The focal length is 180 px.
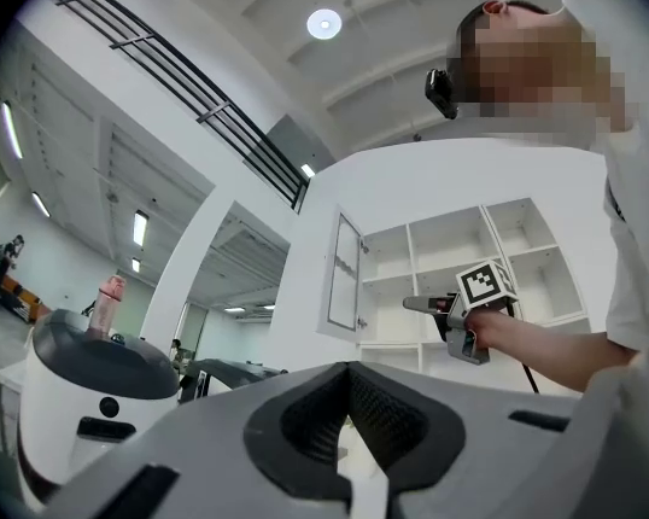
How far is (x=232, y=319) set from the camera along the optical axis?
6.62 metres

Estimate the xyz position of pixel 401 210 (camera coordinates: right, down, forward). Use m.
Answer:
(0.615, -0.406, 1.387)

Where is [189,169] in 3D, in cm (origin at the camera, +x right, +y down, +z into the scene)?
(-117.7, -79.1, 134.8)

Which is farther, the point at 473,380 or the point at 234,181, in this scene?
the point at 234,181

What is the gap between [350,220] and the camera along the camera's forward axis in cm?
101.2

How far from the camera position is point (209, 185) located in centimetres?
149.0

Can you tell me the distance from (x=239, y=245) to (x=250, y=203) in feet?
3.70

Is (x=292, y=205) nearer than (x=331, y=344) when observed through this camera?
No

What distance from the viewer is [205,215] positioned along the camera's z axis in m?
1.39

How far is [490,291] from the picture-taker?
0.21 metres

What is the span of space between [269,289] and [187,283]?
2923 mm

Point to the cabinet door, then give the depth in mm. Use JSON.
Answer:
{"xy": [345, 273], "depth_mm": 842}

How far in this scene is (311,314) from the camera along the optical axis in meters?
1.39

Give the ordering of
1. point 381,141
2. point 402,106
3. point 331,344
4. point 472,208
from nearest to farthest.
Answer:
point 472,208, point 331,344, point 402,106, point 381,141

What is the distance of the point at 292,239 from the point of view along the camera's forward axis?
84.93 inches

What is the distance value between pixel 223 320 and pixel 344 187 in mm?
6724

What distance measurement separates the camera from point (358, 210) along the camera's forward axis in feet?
5.58

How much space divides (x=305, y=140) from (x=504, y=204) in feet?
13.77
